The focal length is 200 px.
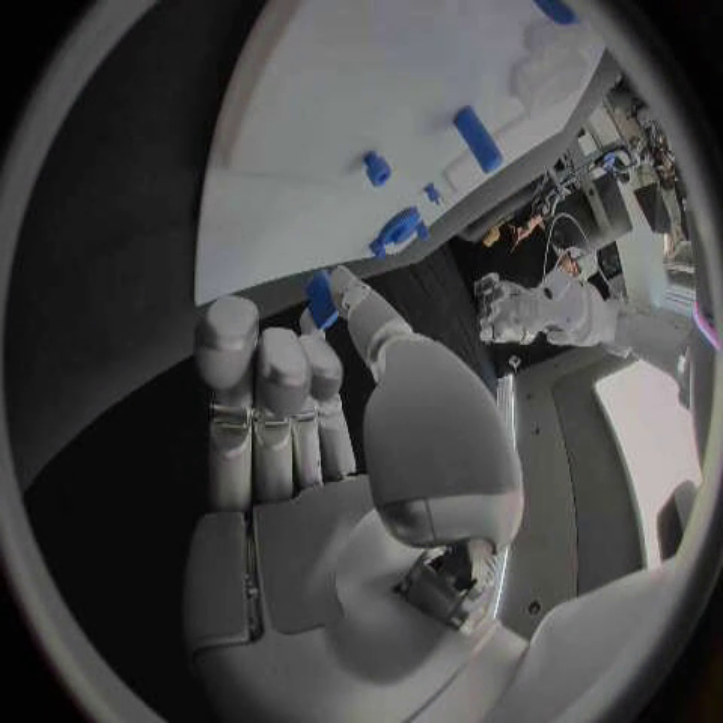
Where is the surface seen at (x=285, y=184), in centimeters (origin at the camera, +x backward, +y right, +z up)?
(-9.4, -4.0, 8.0)

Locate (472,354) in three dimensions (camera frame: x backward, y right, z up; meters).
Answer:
(-2.038, 1.294, 0.063)

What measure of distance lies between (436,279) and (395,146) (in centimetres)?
193.6

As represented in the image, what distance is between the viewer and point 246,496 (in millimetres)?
76

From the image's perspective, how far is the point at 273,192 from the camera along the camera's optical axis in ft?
0.308

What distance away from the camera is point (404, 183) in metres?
0.156

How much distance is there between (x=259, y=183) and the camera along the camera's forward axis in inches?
3.24

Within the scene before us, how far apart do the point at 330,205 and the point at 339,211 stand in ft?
0.054

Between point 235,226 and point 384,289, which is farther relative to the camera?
point 384,289

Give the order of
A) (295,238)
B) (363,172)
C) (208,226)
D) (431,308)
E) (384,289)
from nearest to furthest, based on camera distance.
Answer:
(208,226)
(363,172)
(295,238)
(384,289)
(431,308)

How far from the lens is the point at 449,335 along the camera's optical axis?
66.63 inches

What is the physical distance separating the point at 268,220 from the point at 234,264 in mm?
40

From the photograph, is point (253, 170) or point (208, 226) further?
point (208, 226)

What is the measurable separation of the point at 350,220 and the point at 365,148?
0.301ft

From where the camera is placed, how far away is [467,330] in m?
2.116

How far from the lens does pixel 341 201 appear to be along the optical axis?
0.139 metres

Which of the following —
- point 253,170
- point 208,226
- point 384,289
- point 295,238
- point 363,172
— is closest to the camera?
point 253,170

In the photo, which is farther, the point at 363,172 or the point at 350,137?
the point at 363,172

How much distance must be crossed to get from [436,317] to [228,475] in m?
1.695

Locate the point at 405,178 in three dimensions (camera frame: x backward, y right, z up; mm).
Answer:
(-149, 45, 130)

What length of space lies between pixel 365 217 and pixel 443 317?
1.703m

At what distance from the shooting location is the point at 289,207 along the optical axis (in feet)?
0.374

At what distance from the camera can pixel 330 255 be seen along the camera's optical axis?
0.746 feet
